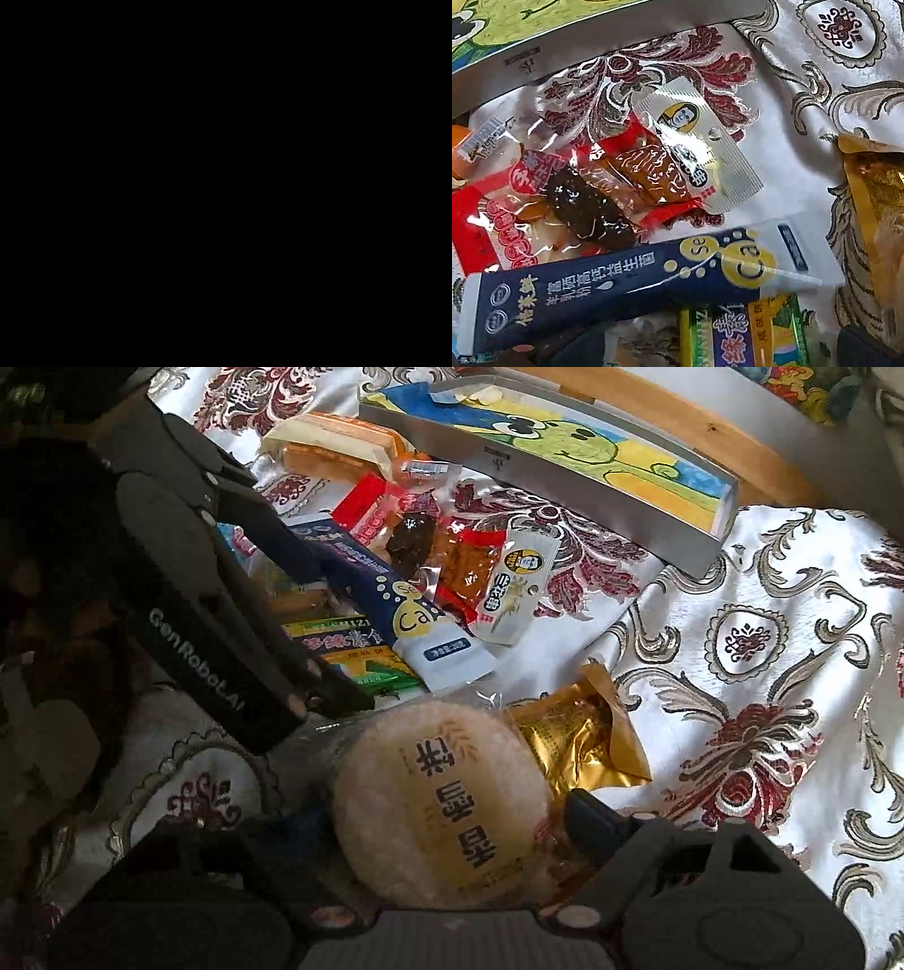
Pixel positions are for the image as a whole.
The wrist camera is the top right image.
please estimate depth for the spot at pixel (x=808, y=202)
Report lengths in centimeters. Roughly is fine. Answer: about 20 cm
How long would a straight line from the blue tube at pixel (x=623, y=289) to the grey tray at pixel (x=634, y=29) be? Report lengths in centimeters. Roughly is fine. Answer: about 17 cm
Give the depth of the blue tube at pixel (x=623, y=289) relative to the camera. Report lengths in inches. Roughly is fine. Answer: about 6 in
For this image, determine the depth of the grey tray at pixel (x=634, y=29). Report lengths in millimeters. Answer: about 245 mm
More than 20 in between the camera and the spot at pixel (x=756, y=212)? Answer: no
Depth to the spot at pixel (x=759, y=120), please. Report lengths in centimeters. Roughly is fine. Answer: about 24 cm
